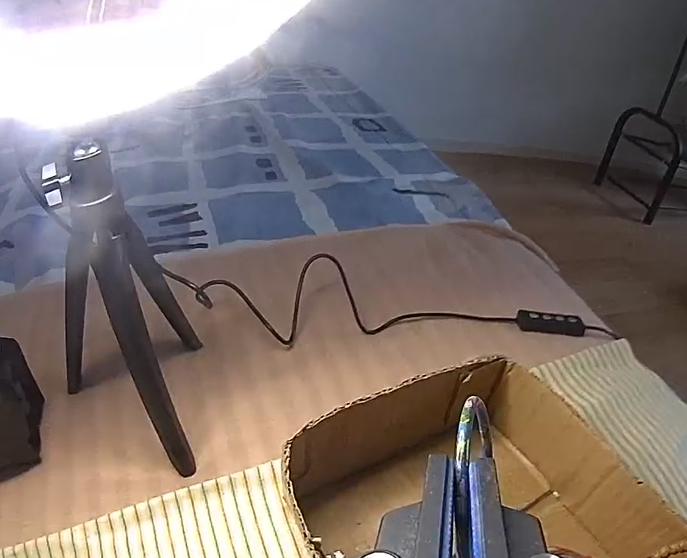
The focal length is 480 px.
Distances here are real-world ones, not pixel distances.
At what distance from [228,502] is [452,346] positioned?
0.755 feet

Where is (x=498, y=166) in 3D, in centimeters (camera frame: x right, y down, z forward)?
(57.7, -44.6, 176.1)

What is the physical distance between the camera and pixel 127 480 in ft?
0.918

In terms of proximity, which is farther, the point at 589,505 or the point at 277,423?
the point at 277,423

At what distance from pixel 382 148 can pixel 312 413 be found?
60.3cm

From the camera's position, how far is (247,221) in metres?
0.573

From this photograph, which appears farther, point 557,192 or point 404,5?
point 557,192

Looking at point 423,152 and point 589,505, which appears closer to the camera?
point 589,505

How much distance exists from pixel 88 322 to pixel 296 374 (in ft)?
0.677

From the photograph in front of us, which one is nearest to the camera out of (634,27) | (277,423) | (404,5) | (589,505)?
(589,505)

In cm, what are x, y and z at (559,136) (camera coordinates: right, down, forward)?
(89.5, -64.5, 188.0)

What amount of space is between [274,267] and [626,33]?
6.450 feet

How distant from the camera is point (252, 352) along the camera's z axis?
0.385m

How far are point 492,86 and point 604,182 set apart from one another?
646 mm

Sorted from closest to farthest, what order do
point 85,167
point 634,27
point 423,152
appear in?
point 85,167, point 423,152, point 634,27

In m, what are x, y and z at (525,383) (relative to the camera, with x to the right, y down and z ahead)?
(0.117, 0.067, 0.292)

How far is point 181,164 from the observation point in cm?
71.1

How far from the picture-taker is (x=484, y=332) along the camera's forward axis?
16.65 inches

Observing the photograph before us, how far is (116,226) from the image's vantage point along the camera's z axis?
249mm

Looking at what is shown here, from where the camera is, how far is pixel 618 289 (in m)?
1.135

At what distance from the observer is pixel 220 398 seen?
0.345m

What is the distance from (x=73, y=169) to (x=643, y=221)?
72.15 inches

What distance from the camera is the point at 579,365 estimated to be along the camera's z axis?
384mm
